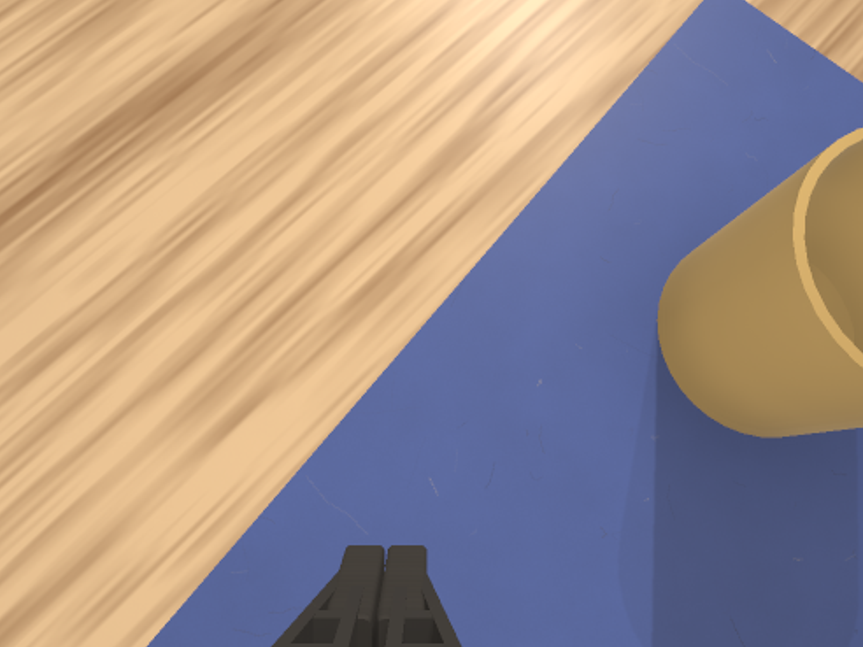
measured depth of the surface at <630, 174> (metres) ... 0.271
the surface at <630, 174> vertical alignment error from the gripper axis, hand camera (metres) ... up 0.104
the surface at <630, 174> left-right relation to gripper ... right
